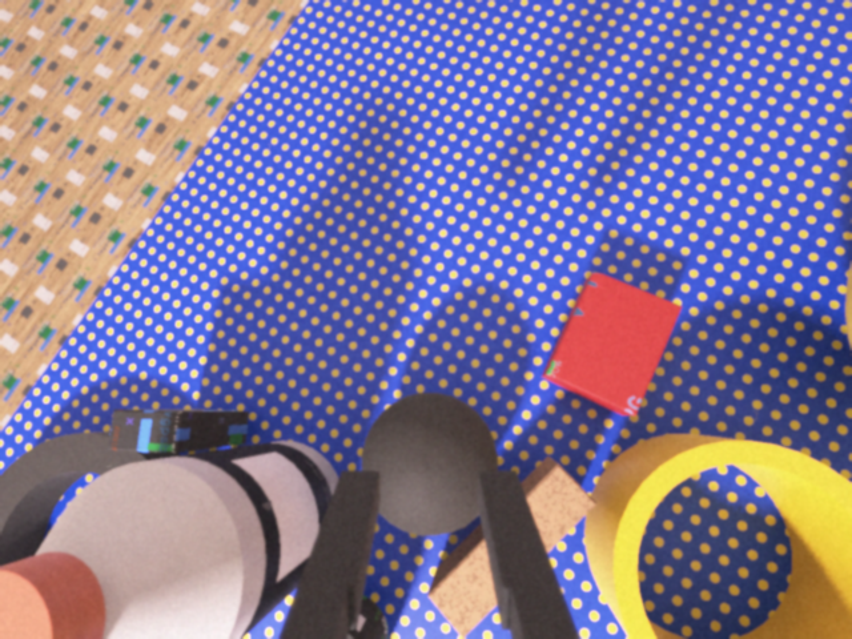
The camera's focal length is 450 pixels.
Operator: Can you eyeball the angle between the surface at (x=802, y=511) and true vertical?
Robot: ~0°.
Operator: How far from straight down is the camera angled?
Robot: ~14°.
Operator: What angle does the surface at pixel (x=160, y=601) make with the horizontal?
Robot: ~54°.
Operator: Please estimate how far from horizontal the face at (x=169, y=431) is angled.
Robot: ~1°.
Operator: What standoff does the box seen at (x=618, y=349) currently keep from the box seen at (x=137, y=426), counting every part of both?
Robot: ~14.8 cm.
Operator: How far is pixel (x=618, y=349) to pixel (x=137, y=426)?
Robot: ~20.1 cm.
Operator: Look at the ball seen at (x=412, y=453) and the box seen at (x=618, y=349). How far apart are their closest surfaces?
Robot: ~3.4 cm.
